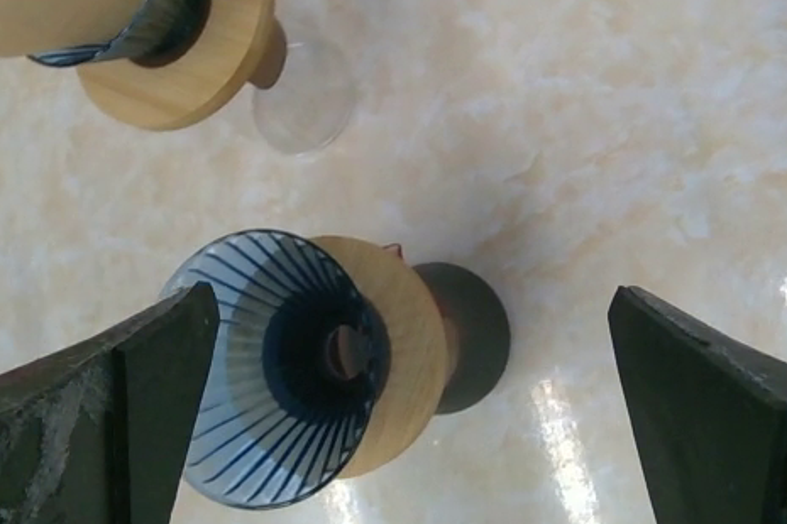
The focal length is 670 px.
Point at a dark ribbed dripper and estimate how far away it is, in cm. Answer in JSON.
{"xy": [300, 364], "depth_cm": 28.6}
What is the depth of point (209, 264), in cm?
24.4
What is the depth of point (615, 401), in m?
0.369
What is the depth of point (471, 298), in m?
0.394
